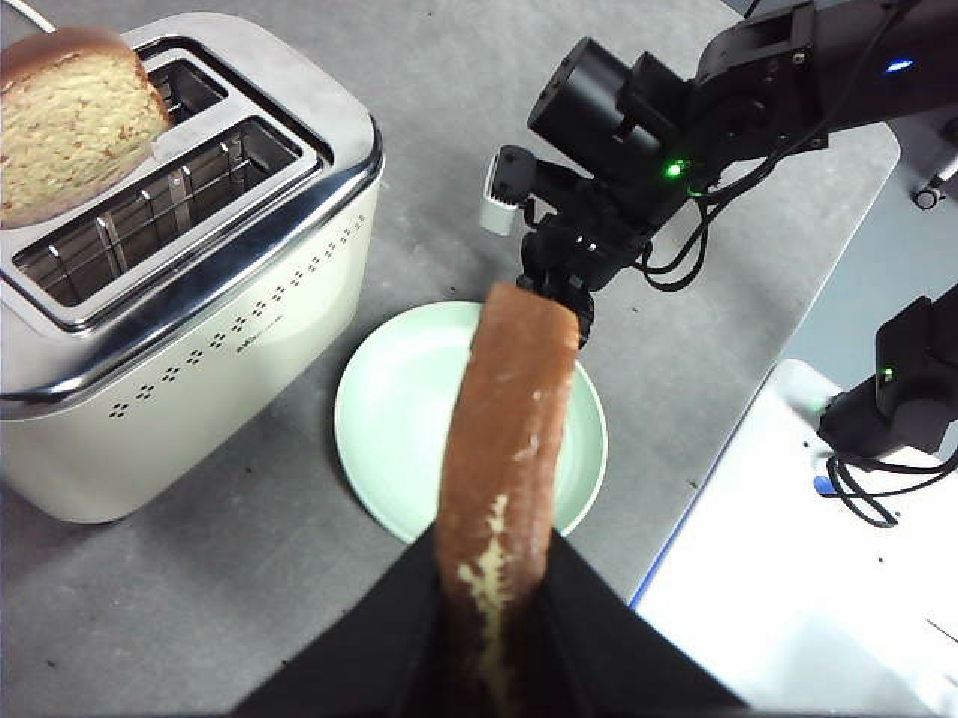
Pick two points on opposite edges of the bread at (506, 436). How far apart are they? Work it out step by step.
Physical size ≈ 5.3 cm
Edge pixels: (470, 687), (527, 292)
Apparent size = sqrt((527 - 470)^2 + (687 - 292)^2) = 399 px
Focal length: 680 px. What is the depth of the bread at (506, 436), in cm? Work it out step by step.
Depth = focal length * physical size / apparent size = 680 * 5.3 / 399 = 9.0 cm
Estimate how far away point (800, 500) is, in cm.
56.0
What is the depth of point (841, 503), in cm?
56.9
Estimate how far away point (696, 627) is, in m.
0.485
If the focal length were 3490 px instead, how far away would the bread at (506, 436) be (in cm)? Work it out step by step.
Depth = focal length * physical size / apparent size = 3490 * 5.3 / 399 = 46.4 cm
